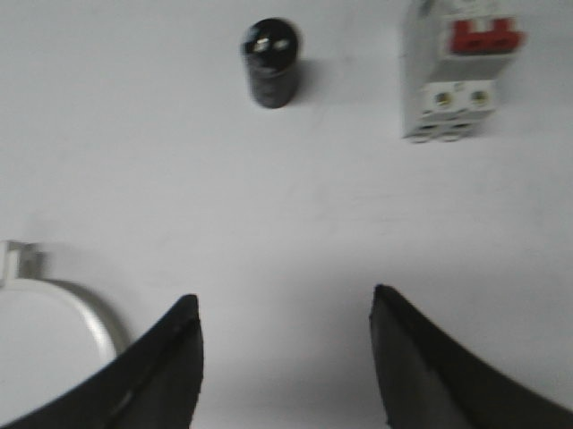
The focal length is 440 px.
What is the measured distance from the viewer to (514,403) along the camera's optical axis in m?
0.065

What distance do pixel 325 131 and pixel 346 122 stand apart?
14mm

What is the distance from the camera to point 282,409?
0.788 feet

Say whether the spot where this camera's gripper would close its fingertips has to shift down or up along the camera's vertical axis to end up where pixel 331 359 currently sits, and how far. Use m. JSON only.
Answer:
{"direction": "down", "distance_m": 0.054}

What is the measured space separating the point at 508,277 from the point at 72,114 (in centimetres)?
27.9

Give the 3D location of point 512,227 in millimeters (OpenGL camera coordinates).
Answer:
(134, -14, -259)

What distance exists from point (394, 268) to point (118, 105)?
195 millimetres

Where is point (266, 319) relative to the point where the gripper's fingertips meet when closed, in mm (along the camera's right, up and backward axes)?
(-13, -33, -133)

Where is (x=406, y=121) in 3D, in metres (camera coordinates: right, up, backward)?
(0.073, 0.050, -0.264)

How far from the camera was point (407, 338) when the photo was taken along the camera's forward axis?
88 millimetres

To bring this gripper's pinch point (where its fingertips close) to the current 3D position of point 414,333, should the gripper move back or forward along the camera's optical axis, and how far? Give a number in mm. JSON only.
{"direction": "back", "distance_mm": 28}

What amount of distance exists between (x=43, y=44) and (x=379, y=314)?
0.933 feet

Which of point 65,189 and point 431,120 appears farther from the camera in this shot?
point 65,189

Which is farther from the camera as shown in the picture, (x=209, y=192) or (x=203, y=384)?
(x=209, y=192)

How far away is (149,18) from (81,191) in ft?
0.395

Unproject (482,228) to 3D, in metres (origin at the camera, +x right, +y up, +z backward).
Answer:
(0.116, -0.014, -0.259)

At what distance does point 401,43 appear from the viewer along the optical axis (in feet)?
0.906

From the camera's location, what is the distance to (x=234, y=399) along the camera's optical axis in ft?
0.792

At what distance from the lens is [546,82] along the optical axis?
0.277 metres

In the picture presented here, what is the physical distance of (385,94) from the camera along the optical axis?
10.79 inches

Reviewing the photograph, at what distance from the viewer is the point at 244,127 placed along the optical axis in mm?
273

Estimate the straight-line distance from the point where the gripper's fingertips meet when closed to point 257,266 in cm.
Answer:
14.1

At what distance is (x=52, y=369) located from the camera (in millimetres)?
246

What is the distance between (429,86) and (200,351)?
18.1 cm
